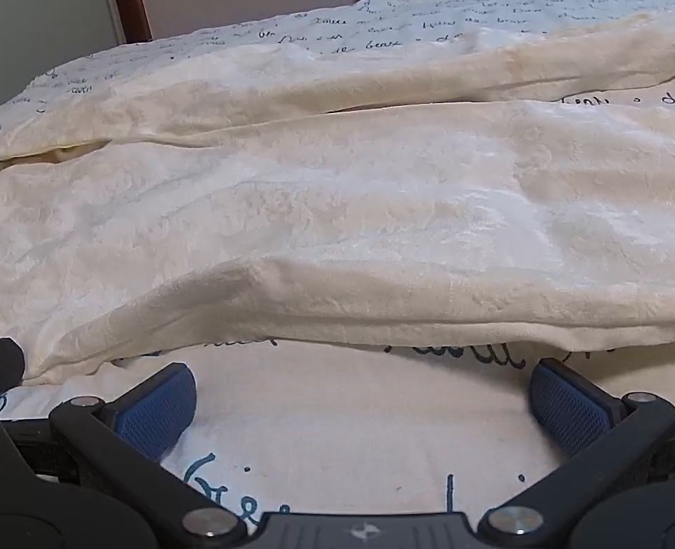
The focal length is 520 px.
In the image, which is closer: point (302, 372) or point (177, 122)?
point (302, 372)

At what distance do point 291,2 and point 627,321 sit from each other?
1.60 meters

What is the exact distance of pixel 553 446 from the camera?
10.1cm

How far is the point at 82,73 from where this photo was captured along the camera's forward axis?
59.2 centimetres

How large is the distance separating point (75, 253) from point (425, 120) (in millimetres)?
165

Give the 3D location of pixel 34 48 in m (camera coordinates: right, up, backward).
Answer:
(-0.797, 0.570, -1.093)

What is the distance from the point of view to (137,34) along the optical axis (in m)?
1.50

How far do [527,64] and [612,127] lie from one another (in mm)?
80

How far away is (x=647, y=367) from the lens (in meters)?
0.11

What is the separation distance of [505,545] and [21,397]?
154mm

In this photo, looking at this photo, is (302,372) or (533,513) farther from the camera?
(302,372)

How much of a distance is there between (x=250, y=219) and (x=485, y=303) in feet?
0.34

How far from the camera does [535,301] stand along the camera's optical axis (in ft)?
0.37

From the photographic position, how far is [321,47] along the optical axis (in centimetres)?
39.4

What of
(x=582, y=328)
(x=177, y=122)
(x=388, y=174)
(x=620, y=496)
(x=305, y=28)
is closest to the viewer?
(x=620, y=496)

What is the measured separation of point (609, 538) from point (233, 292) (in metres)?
0.10

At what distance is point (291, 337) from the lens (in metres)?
0.14

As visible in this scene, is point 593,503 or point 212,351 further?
point 212,351

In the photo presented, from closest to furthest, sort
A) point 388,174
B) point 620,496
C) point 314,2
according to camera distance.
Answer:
1. point 620,496
2. point 388,174
3. point 314,2

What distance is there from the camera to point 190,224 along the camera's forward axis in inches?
7.78

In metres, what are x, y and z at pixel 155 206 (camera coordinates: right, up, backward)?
(-0.080, 0.029, -0.218)

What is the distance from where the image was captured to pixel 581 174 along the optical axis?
155mm

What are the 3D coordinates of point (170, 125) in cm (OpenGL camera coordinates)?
(-10.0, 8.7, -29.0)
